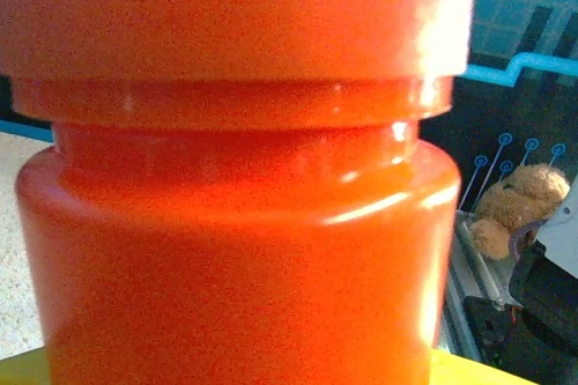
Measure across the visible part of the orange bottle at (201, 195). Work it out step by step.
Actual span ≈ 5.0 cm
Edges: (19, 195), (456, 195)
Apparent span = 456 - 19 = 437 px
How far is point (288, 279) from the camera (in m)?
0.043
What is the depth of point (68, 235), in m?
0.046
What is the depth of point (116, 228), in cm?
4.4
